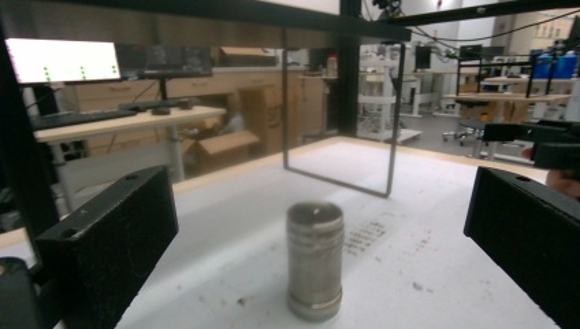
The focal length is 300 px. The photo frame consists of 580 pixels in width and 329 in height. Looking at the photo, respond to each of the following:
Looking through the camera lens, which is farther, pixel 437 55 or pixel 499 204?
pixel 437 55

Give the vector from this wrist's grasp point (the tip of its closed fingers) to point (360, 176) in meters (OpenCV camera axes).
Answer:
(0.108, 0.011, 0.386)

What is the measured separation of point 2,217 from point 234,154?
1498 millimetres

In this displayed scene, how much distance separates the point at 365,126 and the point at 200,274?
9.831 ft

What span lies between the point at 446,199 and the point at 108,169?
1.64 m

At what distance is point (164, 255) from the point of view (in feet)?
0.96

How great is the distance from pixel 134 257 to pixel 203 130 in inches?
96.03

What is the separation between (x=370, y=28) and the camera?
29.8 cm

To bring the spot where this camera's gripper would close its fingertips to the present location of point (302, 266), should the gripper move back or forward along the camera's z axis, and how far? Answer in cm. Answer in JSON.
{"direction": "forward", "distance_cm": 8.8}

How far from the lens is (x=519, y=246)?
72mm

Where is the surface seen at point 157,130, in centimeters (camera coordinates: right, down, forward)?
(-82.0, -21.1, 183.3)

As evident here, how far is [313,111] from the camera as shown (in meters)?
3.20

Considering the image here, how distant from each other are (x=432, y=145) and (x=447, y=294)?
320.6cm

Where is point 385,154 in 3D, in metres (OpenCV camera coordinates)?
(0.197, -0.023, 0.619)

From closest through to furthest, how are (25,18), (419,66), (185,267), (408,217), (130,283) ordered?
(130,283), (25,18), (185,267), (408,217), (419,66)

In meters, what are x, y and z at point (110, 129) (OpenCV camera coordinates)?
(-0.684, -0.135, 1.120)

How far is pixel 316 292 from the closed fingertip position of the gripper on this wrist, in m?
0.12

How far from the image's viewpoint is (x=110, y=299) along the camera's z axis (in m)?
0.06

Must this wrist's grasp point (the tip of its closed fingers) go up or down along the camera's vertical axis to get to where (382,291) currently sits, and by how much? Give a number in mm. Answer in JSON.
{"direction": "down", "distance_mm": 96}

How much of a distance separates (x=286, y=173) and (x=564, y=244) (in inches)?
18.23

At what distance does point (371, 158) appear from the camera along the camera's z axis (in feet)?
1.95

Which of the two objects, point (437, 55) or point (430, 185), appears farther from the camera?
point (437, 55)

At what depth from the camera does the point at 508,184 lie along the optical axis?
2.99 inches

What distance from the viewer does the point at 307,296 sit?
0.21 meters

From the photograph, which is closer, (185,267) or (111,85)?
(185,267)

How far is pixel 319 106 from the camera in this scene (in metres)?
3.18

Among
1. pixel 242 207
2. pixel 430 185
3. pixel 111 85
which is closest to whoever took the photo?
pixel 242 207
